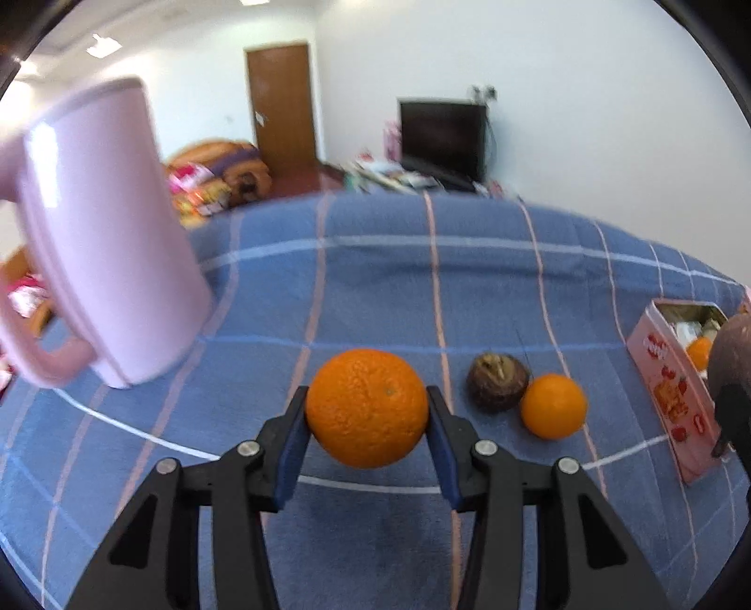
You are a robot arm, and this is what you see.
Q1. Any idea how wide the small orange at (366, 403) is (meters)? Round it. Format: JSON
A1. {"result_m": 0.04}

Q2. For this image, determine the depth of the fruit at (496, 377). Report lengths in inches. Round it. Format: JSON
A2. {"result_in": 6}

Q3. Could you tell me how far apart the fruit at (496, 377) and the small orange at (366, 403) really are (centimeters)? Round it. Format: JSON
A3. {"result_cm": 9}

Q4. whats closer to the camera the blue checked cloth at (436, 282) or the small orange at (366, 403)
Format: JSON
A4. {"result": "small orange"}

